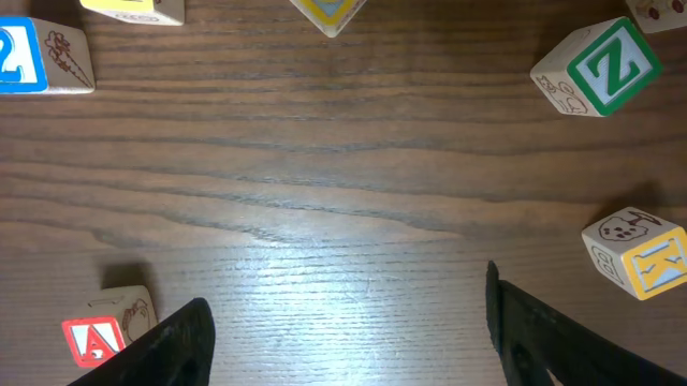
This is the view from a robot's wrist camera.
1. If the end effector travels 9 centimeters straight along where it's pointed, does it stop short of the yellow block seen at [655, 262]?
No.
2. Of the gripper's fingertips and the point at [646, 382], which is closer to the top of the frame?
The gripper's fingertips.
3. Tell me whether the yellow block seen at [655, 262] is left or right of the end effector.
Right.
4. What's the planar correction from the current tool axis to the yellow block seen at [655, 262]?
15.2 centimeters right / 2.9 centimeters down.
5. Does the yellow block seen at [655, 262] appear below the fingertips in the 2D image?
No.
